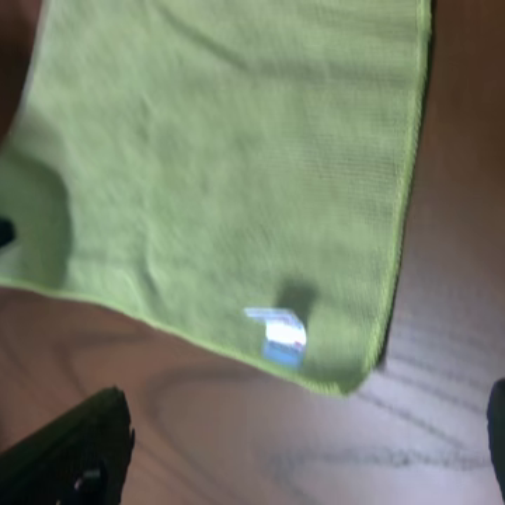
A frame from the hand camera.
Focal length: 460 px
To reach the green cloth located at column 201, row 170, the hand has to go left.
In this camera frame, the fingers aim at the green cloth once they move up.
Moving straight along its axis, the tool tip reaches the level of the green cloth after 15 cm.
